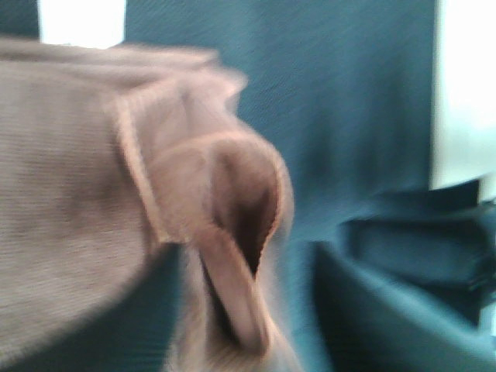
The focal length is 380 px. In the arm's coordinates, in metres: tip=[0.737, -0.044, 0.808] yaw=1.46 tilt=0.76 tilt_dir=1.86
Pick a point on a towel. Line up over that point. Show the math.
Towel: at (77, 194)
Spot straight below the gripper: (138, 225)
Offset right in the image: about -0.025 m
Offset up in the image: about 0.017 m
Image right, in the arm's axes = (cos(yaw), sin(yaw)) = (cos(1.46), sin(1.46)) = (0.111, 0.994)
Image up, in the arm's axes = (-sin(yaw), cos(yaw)) = (-0.994, 0.111)
Move = offset right * image right + offset up * image up = -0.025 * (0.111, 0.994) + 0.017 * (-0.994, 0.111) = (-0.020, -0.023) m
Goal = tip + move = (0.737, -0.044) + (-0.020, -0.023) = (0.717, -0.067) m
Length of the move = sqrt((-0.020)^2 + (-0.023)^2) = 0.030 m
Already lined up (within 0.02 m)? 0.030 >= 0.02, so no
